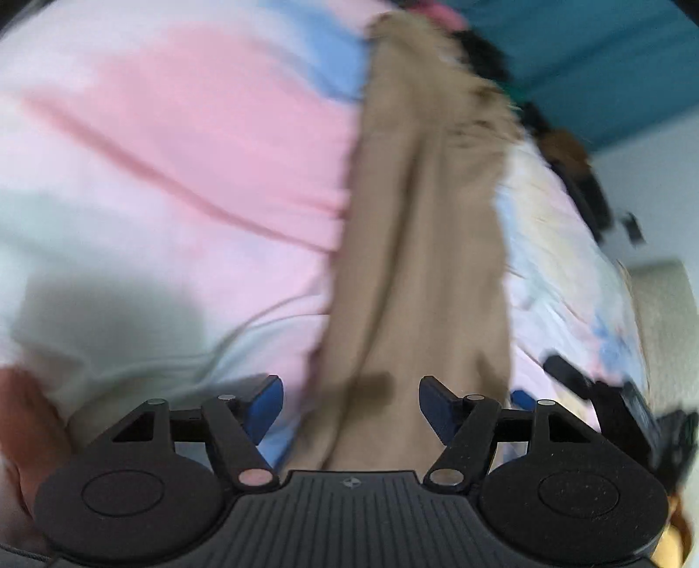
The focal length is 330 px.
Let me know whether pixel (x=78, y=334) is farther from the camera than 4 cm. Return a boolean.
true
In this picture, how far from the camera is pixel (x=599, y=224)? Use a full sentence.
Along the camera's viewing axis, pixel (x=599, y=224) is 135.8 cm out.
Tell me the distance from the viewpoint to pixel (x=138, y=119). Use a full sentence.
Looking through the camera, pixel (x=138, y=119) is about 14.0 cm away.
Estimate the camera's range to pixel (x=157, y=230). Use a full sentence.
In camera coordinates, pixel (x=157, y=230) has a depth of 13.8 cm.
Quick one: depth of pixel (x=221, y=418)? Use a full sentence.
In camera coordinates, pixel (x=221, y=418) has a depth of 8.0 cm.
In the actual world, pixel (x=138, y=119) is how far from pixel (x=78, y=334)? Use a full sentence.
Between pixel (x=138, y=119) and pixel (x=78, y=334), the distance is 12.8 cm.
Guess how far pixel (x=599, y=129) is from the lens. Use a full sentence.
Pixel (x=599, y=129) appears at a camera distance of 139.6 cm.
